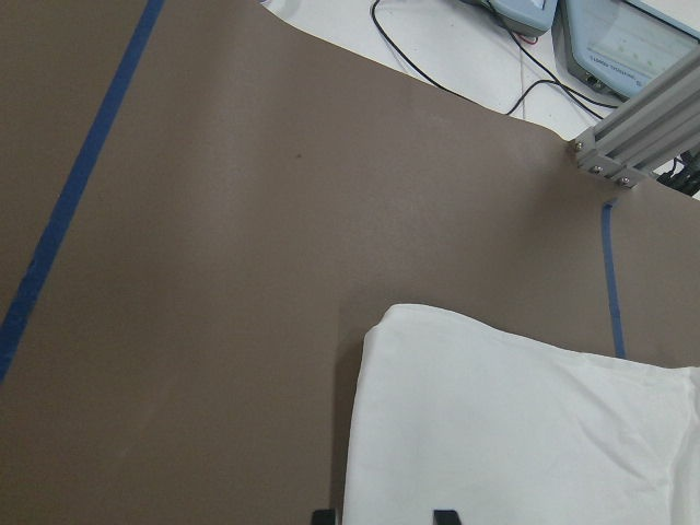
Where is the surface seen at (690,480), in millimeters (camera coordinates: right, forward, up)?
(251, 372, -159)

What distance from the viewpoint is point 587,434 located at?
1.155 ft

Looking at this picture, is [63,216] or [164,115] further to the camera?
[164,115]

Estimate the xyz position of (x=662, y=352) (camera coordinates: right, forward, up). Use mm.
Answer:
(255, 415, -71)

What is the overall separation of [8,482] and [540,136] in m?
0.45

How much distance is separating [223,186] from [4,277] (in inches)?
4.99

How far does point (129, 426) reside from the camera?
248 millimetres

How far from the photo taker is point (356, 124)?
38.2 cm

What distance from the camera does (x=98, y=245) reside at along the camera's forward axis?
27.6 cm

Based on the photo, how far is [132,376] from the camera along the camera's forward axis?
10.14 inches

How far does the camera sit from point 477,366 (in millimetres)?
338

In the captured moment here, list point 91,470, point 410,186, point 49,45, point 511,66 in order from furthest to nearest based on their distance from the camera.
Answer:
point 511,66 → point 410,186 → point 49,45 → point 91,470

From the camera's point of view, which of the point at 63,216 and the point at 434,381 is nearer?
the point at 63,216

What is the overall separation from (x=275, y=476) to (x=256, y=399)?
0.132ft

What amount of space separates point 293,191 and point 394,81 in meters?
0.15

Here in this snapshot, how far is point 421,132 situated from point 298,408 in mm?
238

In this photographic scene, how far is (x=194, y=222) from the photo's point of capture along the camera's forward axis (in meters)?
0.30

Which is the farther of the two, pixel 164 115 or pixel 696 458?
pixel 696 458

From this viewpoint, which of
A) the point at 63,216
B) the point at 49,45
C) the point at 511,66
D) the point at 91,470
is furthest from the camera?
the point at 511,66

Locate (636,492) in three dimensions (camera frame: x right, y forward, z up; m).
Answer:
(0.196, 0.348, -0.156)

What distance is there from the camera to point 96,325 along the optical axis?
0.26m

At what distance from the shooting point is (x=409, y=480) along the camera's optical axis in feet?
0.95

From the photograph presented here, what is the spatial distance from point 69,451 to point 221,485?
72 millimetres
